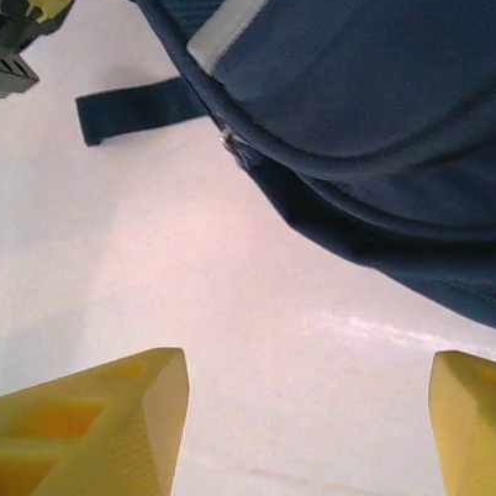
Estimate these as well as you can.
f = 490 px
**Is the pixel column number of the bag at (333, 58) lower than that of the image's centre column?**
no

**If the image centre were the origin and the x-axis pointed left, would the bag at (333, 58)'s x value be negative or positive?**
negative

